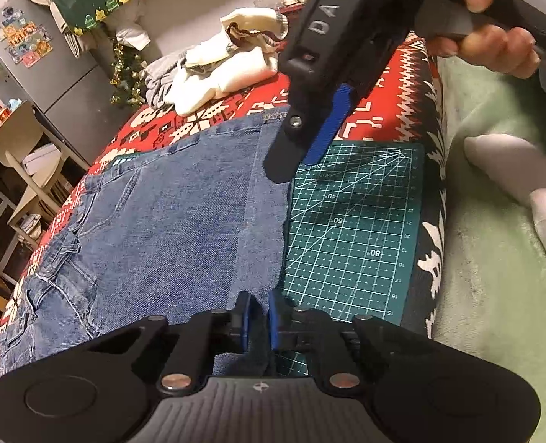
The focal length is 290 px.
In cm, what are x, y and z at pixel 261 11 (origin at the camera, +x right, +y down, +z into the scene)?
(-1.3, -30.5, 33.1)

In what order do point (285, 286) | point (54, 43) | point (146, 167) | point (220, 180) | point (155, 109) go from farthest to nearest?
point (54, 43)
point (155, 109)
point (146, 167)
point (220, 180)
point (285, 286)

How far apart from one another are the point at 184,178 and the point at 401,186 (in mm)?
198

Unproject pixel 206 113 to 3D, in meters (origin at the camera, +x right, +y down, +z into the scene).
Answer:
(-0.093, -0.155, 0.379)

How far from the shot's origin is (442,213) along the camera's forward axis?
0.172 metres

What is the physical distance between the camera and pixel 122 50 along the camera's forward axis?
1.224 meters

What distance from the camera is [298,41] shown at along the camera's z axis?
104 millimetres

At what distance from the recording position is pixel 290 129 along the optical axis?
0.136 m

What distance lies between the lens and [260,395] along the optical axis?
5.5 centimetres

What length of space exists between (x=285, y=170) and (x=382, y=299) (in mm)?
90

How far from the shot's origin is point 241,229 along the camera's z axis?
0.207 meters

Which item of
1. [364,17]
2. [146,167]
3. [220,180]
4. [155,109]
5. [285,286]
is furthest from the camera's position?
[155,109]

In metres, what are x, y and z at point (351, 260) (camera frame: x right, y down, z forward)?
(0.048, 0.024, 0.169)

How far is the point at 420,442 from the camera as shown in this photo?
0.119 feet

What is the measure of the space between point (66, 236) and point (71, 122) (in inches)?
58.43

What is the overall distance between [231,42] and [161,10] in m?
1.192

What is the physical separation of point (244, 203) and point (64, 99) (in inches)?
67.70

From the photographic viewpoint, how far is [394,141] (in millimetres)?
217

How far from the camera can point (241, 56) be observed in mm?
358

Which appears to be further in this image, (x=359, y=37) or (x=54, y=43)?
(x=54, y=43)

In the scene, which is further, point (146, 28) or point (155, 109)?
point (146, 28)

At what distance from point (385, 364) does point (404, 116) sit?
0.236 meters
